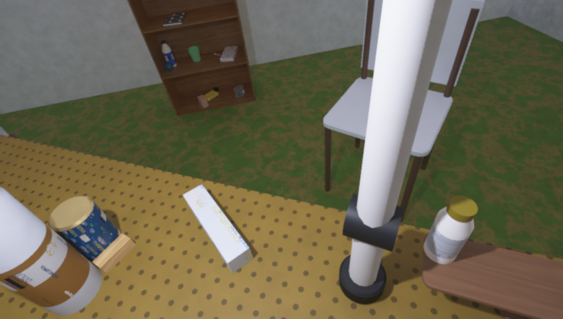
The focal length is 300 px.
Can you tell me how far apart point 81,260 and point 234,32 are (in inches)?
77.81

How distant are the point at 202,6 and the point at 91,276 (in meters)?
1.93

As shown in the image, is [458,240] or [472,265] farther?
[472,265]

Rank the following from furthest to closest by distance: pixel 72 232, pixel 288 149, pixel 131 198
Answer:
pixel 288 149, pixel 131 198, pixel 72 232

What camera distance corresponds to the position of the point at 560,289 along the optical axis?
0.38 meters

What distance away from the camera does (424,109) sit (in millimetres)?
1260

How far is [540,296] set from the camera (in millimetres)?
374

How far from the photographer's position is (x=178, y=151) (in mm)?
1942

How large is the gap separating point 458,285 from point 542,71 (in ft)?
8.31

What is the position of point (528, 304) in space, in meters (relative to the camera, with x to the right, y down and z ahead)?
(0.303, 0.178, 0.368)

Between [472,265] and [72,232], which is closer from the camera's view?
[472,265]

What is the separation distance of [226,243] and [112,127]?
2.09 m

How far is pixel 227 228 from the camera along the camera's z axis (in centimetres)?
54.3

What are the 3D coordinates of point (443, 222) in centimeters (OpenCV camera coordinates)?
(20.0, 7.8, 37.1)

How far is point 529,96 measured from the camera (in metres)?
1.97

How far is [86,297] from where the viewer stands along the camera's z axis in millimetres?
506

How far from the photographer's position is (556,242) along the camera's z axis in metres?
1.27

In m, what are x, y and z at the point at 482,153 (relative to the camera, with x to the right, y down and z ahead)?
(1.113, -0.035, 1.664)

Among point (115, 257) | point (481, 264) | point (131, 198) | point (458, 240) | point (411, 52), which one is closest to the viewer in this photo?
point (411, 52)

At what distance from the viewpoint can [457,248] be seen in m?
0.38

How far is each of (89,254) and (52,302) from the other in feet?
0.32

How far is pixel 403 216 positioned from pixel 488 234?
13.90 inches

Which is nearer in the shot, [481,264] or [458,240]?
[458,240]
